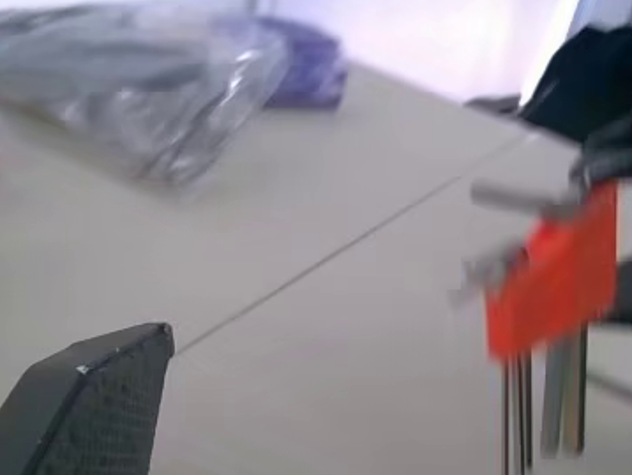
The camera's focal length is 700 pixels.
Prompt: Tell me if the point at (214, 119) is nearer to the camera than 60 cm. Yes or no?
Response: Yes

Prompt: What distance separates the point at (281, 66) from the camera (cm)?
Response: Roughly 51.9 cm

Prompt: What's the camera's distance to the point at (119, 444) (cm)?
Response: Roughly 7.9 cm

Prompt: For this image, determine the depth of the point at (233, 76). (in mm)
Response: Roughly 496 mm

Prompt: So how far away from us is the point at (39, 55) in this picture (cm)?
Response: Roughly 48.8 cm

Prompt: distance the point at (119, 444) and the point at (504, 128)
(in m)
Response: Roughly 0.741 m

